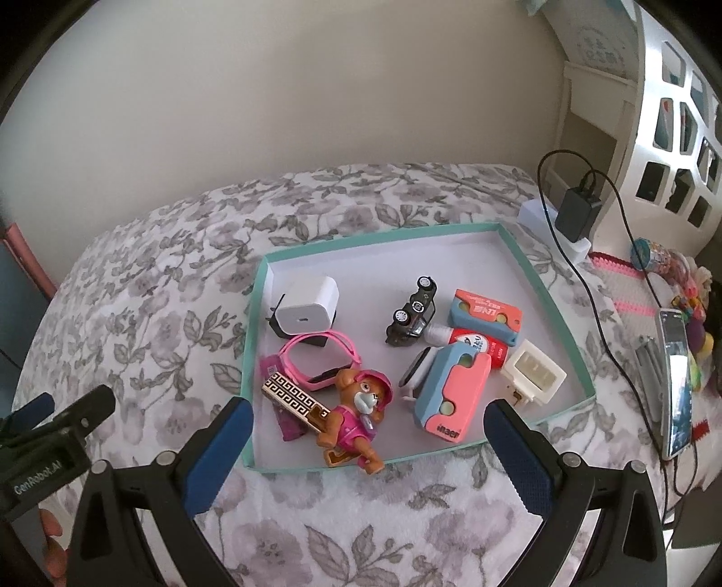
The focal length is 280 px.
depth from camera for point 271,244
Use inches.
~14.1 inches
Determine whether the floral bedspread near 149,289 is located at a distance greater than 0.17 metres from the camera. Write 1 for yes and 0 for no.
1
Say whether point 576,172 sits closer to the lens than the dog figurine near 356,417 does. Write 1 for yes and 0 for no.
0
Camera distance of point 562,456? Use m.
~0.061 metres
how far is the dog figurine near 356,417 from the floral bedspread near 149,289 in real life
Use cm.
~39.2 centimetres
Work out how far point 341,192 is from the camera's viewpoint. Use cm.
~42.3 centimetres
